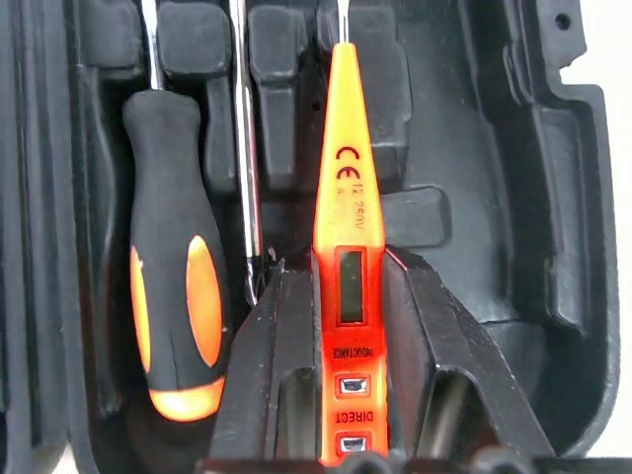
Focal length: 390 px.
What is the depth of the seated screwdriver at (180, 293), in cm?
9.9
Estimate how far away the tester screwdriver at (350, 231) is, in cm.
9.0
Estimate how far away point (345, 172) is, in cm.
8.9
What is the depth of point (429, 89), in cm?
12.2
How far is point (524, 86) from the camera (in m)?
0.109
